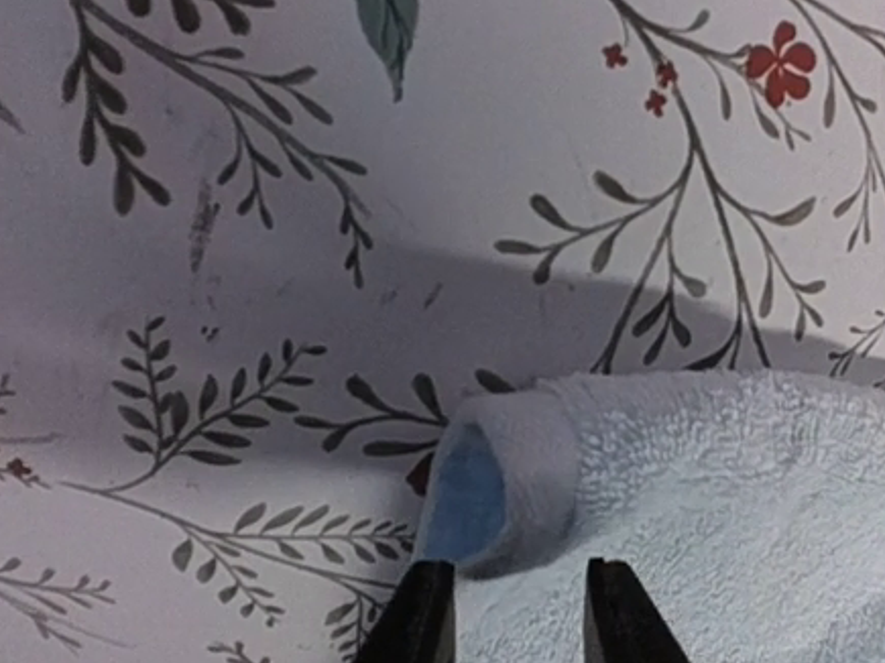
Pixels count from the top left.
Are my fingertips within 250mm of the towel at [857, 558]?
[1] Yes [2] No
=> 1
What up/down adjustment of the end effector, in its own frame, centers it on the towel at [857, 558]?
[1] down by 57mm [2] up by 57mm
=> 1
